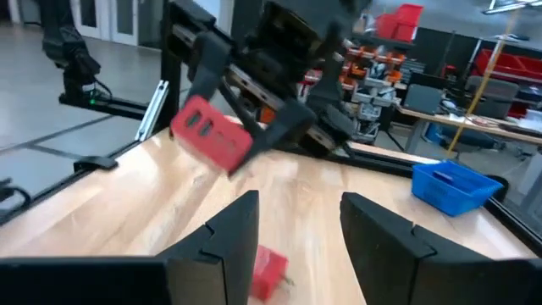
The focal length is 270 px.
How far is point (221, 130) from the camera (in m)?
0.169
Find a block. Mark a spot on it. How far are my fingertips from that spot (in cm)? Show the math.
Where the fingertips would meet: pixel (298, 201), depth: about 10.9 cm
Block: pixel (212, 134), depth: about 16.8 cm
Forward = object depth - fingertip depth = 16.8 - 10.9 = 5.9 cm
Right of the fingertips: about -4.7 cm
Down from the fingertips: about -3.1 cm
Distance = sqrt(forward^2 + right^2 + down^2) = sqrt(5.9^2 + (-4.7)^2 + (-3.1)^2) = 8.2 cm
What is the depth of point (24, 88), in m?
3.151
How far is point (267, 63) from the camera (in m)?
0.223
